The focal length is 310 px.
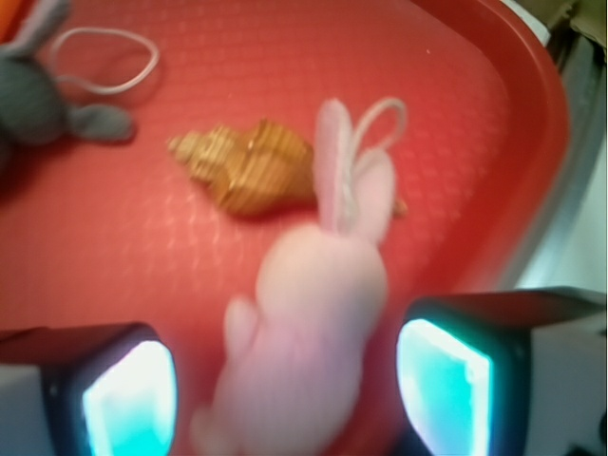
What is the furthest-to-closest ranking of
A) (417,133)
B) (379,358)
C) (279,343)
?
(417,133)
(379,358)
(279,343)

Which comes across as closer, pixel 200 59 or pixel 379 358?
pixel 379 358

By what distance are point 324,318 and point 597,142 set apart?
156 mm

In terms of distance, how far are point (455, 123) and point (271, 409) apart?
0.422 feet

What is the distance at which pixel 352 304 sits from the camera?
3.24 inches

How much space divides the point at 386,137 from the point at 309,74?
4.2 centimetres

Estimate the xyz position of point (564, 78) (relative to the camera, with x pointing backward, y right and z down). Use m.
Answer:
(-0.139, 0.137, -0.076)

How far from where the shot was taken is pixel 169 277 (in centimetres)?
11.2

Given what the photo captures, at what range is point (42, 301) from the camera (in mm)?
108

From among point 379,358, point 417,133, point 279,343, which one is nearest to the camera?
point 279,343

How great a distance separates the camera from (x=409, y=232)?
12.0 cm

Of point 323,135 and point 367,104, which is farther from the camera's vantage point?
point 367,104

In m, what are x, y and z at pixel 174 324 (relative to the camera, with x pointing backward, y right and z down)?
(-0.109, -0.040, 0.032)

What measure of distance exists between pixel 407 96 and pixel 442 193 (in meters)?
0.04

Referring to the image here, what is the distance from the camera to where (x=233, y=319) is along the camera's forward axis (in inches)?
3.26

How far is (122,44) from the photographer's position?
12.8 centimetres

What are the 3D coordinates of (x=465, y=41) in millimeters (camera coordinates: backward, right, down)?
(-137, 82, -89)

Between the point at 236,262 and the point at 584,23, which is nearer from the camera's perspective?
the point at 236,262

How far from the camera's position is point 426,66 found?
13.3 centimetres

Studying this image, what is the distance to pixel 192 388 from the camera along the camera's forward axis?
105 mm

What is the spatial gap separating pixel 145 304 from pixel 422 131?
127 mm

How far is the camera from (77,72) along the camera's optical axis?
0.409ft

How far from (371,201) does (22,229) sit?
128mm
